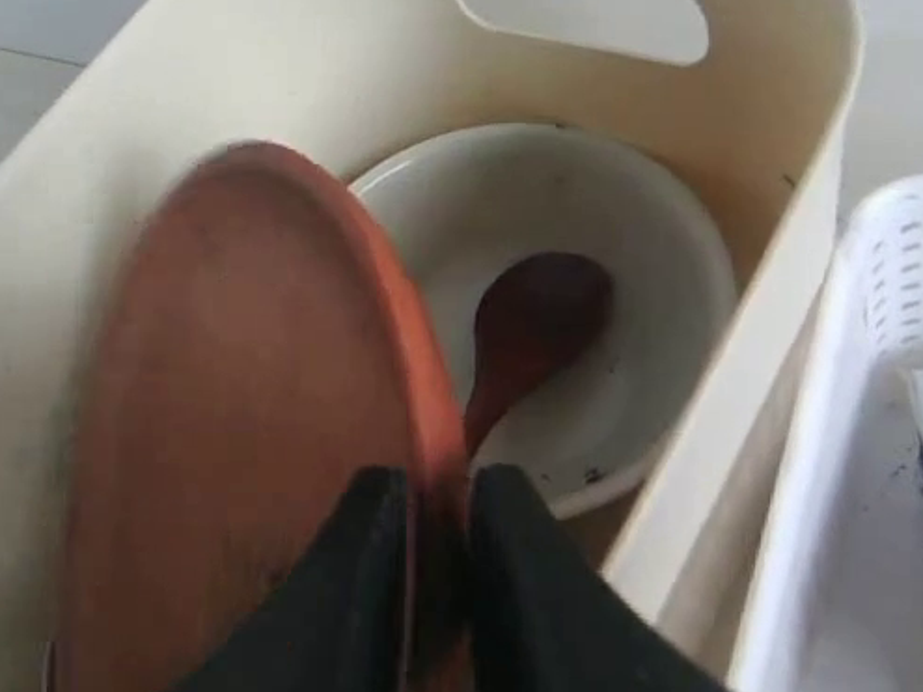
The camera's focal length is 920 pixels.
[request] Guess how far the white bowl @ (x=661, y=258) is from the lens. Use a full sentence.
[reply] The scene depth at the white bowl @ (x=661, y=258) is 26.6 centimetres.
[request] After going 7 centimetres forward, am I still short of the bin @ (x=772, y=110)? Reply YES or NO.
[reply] YES
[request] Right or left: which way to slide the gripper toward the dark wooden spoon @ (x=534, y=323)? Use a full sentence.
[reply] To center on the dark wooden spoon @ (x=534, y=323), the arm must translate right.
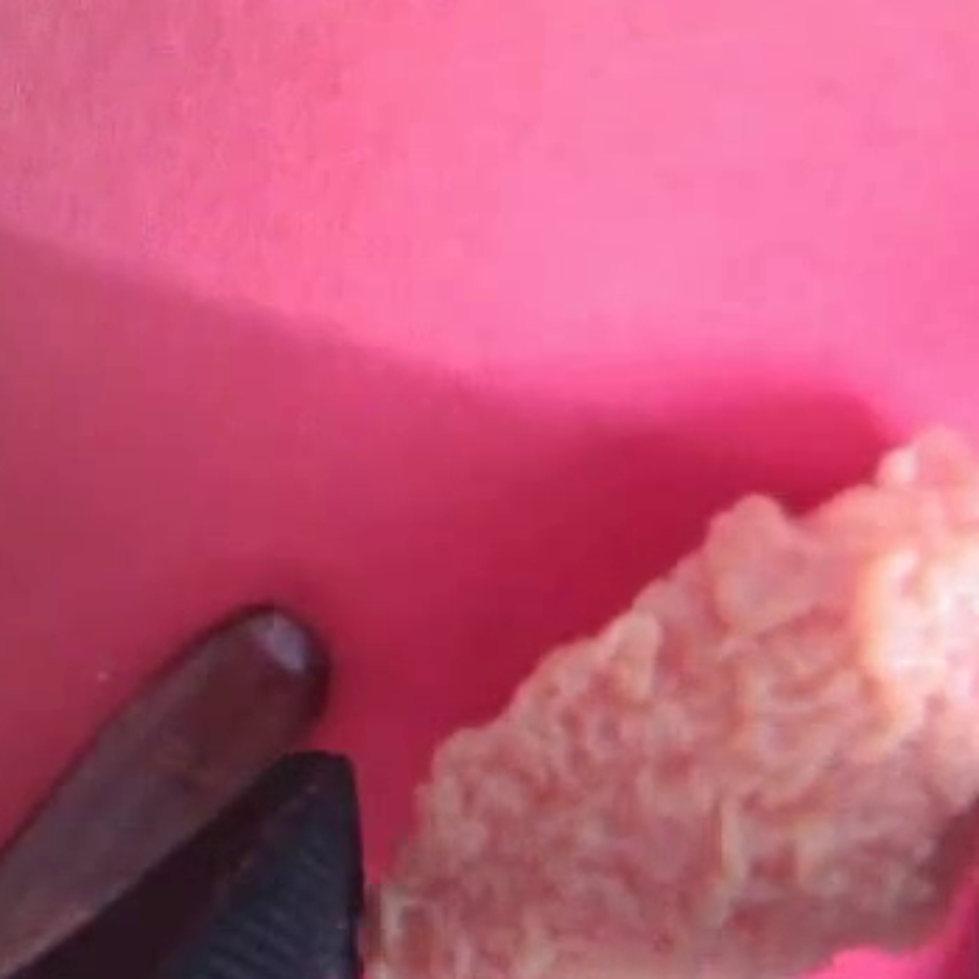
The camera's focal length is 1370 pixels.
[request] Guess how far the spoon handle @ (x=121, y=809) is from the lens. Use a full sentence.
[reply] The scene depth at the spoon handle @ (x=121, y=809) is 12.8 centimetres.
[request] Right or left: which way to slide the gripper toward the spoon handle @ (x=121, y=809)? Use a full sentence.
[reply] To center on the spoon handle @ (x=121, y=809), the arm must translate left.
